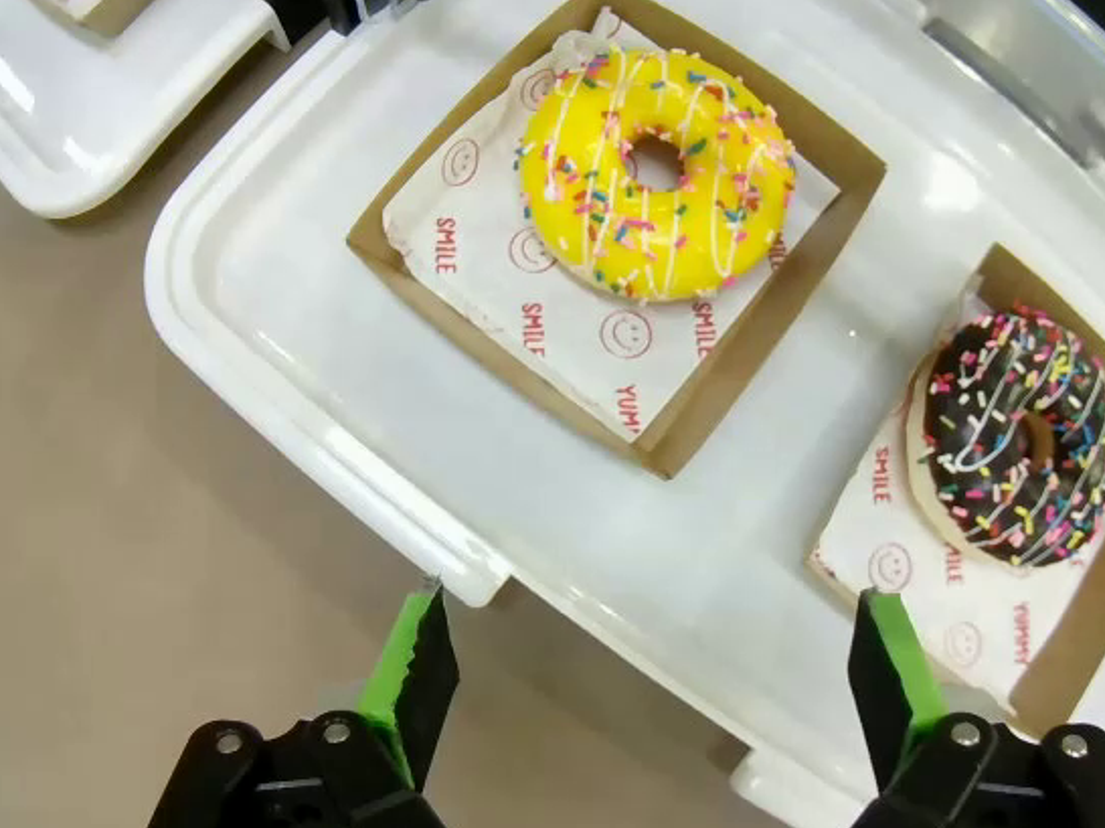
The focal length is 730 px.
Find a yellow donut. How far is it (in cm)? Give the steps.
Location: (642, 243)
Opposite edges: (540, 107), (769, 245)
Span in the image = sqrt((769 - 540)^2 + (245 - 107)^2) = 267 px
Actual span ≈ 9.0 cm
Distance from the camera = focal length * actual span / span in the image = 730 * 9.0 / 267 = 24.6 cm
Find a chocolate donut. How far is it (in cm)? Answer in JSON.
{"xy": [1010, 428], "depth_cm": 22.1}
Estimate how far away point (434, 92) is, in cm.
26.0
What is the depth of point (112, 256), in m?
0.24
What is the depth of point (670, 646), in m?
0.23
